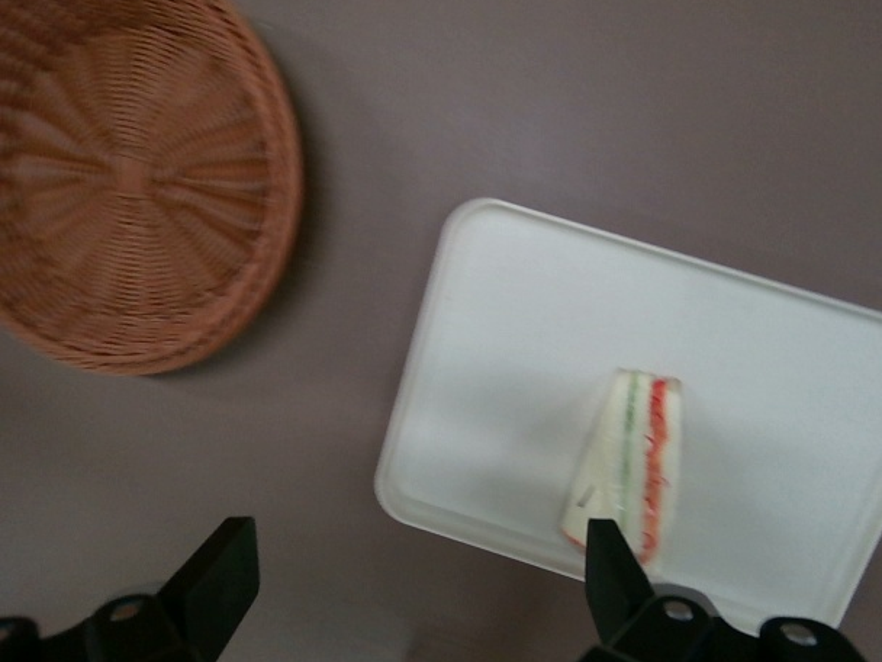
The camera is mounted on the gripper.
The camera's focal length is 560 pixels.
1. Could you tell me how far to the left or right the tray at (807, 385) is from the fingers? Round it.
right 27 centimetres
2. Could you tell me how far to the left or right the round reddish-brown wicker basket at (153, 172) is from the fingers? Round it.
left 23 centimetres
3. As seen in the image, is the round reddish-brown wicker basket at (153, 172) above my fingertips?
yes
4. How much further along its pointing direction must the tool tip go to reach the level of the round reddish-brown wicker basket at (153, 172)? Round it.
29 centimetres
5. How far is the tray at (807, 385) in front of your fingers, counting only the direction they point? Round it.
25 centimetres
